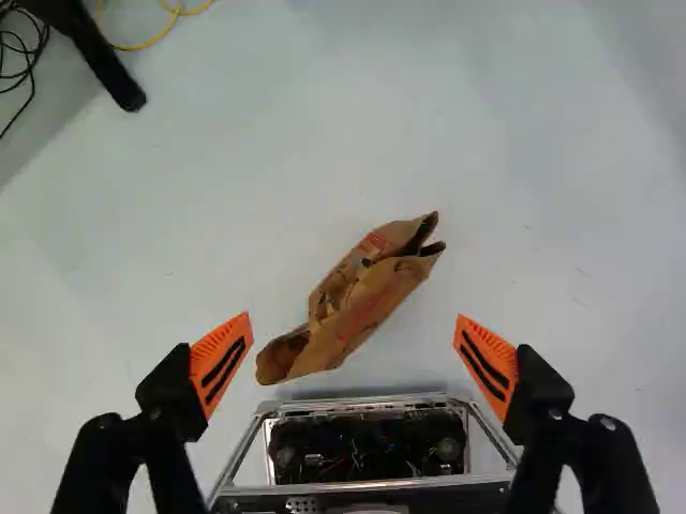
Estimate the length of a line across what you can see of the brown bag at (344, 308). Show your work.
Actual size ~ 37.9 cm
Edge pixels: (270, 384), (437, 214)
Apparent size = sqrt((437 - 270)**2 + (384 - 214)**2) = 238 px
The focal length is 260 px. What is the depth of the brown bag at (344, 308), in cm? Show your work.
Distance = focal length * actual size / apparent size = 260 * 37.9 / 238 = 41.4 cm
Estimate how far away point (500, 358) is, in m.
0.13
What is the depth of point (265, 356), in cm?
43.0
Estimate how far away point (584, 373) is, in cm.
73.6
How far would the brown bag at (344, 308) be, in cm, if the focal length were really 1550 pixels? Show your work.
Distance = focal length * actual size / apparent size = 1550 * 37.9 / 238 = 246.8 cm
